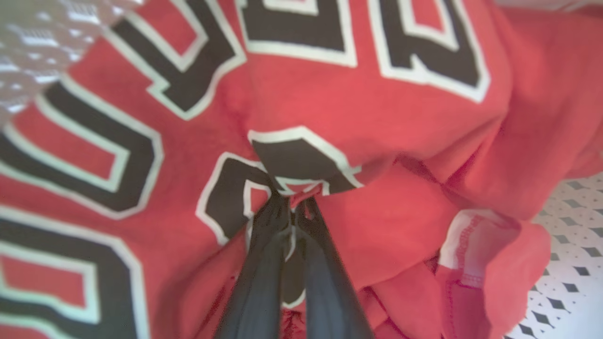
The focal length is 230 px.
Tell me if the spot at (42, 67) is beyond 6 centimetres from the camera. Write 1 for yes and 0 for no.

1

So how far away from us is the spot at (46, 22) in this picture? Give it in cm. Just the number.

13.0

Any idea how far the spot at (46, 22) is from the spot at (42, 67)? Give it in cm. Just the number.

2.7

